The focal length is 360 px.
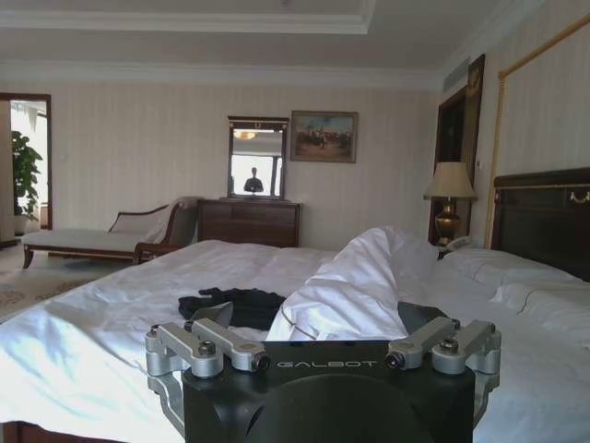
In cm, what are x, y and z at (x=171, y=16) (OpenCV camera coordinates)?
(-118.0, -198.2, 339.8)

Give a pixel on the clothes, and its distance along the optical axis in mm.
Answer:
(253, 306), 1220 mm

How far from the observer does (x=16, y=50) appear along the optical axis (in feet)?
13.537

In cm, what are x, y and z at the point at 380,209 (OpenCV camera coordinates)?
(101.6, -20.9, 443.0)

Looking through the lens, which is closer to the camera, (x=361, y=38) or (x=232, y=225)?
(x=361, y=38)

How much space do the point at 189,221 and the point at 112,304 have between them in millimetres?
3021

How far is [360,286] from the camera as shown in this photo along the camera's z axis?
99.7 centimetres

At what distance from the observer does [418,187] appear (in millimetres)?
4377

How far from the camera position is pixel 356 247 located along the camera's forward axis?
120.6 cm

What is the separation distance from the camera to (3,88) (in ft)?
15.090

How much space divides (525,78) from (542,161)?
2.182 feet

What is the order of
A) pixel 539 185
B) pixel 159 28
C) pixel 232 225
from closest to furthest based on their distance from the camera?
1. pixel 539 185
2. pixel 159 28
3. pixel 232 225

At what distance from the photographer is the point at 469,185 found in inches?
118.36

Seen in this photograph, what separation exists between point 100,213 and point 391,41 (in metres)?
3.994

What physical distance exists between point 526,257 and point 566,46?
1230 millimetres

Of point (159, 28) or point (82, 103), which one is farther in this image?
point (82, 103)

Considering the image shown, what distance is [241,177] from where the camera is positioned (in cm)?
447.7

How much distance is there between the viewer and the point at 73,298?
113.7 centimetres
